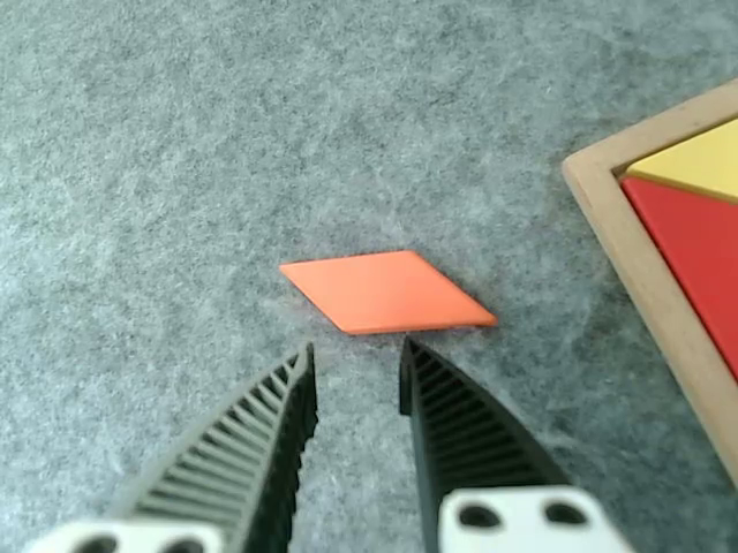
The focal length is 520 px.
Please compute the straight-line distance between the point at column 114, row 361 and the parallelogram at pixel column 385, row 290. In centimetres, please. It's about 10.9 cm.
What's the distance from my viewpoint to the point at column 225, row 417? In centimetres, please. Depth: 10.0 cm.
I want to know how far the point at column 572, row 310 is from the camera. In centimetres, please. The camera is 14.8 cm from the point at column 572, row 310.
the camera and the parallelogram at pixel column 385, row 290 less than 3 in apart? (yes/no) no
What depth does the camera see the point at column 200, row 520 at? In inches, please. 3.1 in.
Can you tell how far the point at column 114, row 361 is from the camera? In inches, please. The camera is 7.7 in from the point at column 114, row 361.
